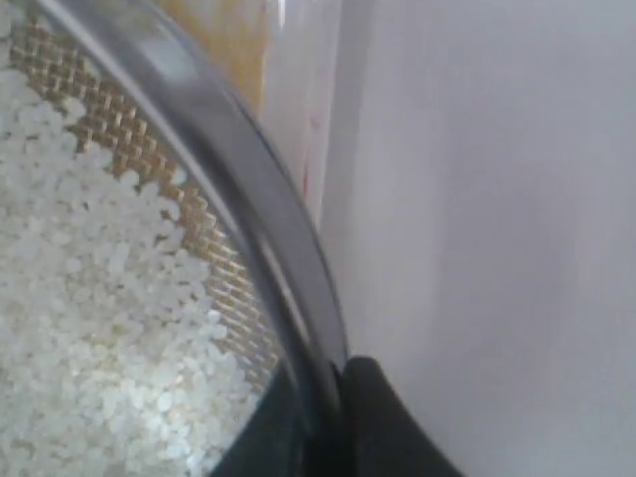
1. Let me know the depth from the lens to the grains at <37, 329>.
14.4 centimetres.
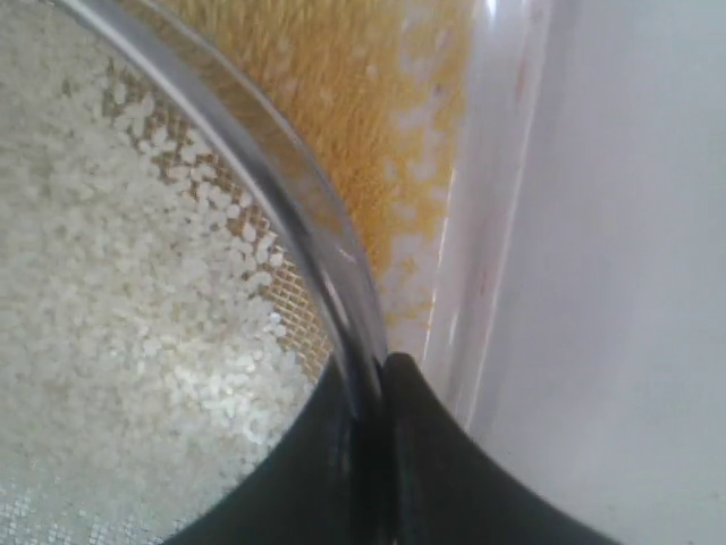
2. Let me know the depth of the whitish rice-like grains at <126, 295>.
14.4 centimetres.
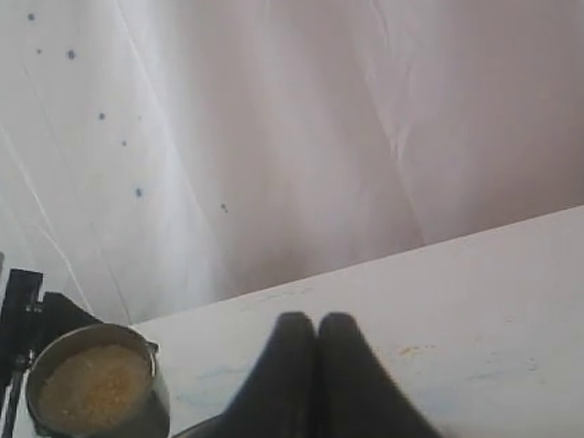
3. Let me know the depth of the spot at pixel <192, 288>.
91.2 centimetres.
